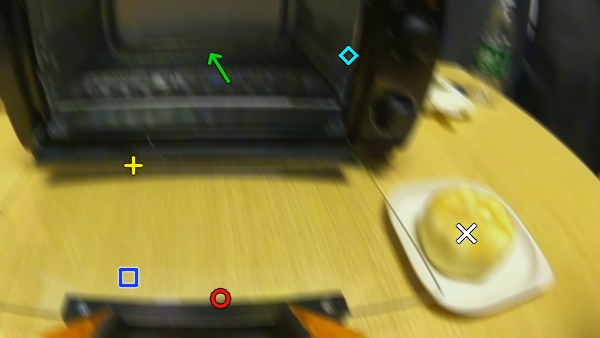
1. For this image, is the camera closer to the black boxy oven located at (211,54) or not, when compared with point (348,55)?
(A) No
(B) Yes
A
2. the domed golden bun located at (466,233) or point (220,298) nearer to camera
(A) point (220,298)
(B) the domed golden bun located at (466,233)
A
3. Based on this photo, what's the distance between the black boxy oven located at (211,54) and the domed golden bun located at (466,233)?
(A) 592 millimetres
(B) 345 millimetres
B
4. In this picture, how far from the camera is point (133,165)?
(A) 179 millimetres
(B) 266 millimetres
B
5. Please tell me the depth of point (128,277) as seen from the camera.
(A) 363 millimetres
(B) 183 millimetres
B
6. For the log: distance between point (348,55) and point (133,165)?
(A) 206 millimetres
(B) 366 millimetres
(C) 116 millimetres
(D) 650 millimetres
A
